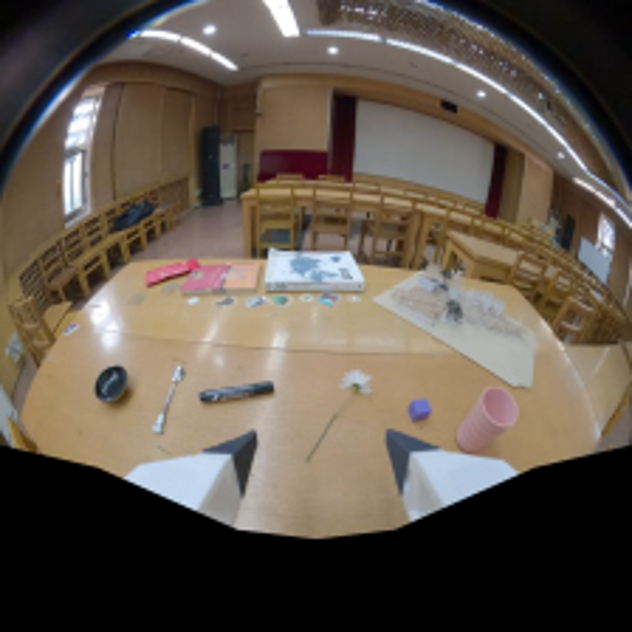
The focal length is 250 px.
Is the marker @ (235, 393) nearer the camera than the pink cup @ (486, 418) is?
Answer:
No.
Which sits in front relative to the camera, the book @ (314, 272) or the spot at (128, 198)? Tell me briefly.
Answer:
The book @ (314, 272) is nearer the lens.
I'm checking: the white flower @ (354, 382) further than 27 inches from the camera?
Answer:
No.
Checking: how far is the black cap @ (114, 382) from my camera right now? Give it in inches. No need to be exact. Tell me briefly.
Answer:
Close to 14 inches.
